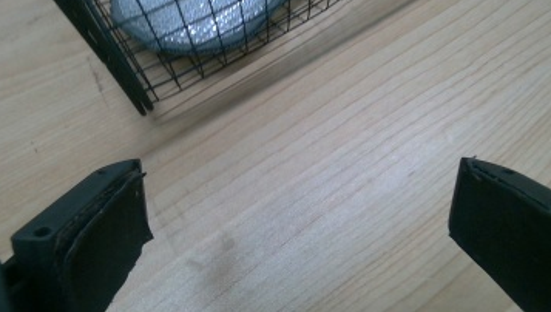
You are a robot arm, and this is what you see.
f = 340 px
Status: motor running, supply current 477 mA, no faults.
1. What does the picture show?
A gripper's two dark jaws are above a light wood-grain surface, with part of a black wire mesh holder containing a shiny grey-blue object at the top.
2. Which one is more distant from the lens: the point at (158, 25) or the point at (409, 189)? Format: JSON
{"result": "point at (158, 25)"}
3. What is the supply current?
477 mA
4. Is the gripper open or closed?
The gripper is open.
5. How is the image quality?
Slightly soft and grainy, but well lit.
6. What's the camera's distance to the point at (490, 70)? Use centimetres. Format: JSON
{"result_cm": 17.5}
7. closest to cam between the point at (298, 189) and the point at pixel (202, 3)? Format: JSON
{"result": "point at (298, 189)"}
